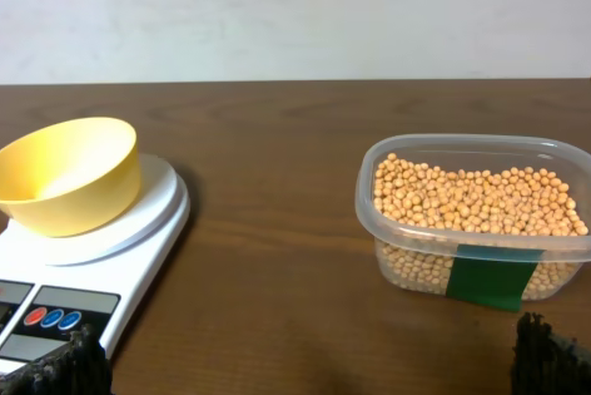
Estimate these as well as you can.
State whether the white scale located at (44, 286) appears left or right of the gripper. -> left
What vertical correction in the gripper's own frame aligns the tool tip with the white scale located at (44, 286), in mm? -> 94 down
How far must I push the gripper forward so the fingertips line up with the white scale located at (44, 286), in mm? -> 177
